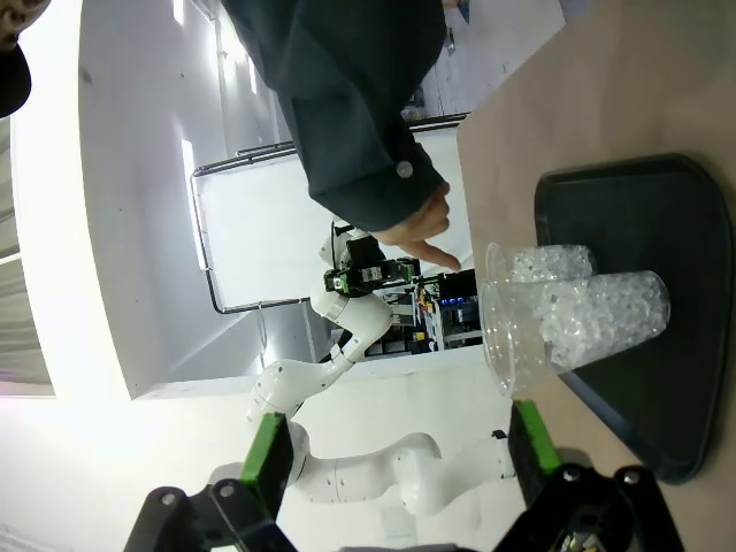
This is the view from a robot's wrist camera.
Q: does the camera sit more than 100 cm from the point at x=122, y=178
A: Yes
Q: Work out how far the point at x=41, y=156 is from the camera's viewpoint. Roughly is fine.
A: ~179 cm
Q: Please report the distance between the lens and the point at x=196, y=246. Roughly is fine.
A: ~312 cm
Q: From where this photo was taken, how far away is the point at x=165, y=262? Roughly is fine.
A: ~263 cm
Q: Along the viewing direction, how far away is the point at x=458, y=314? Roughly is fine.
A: ~329 cm
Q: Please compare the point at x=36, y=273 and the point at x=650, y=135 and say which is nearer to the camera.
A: The point at x=650, y=135
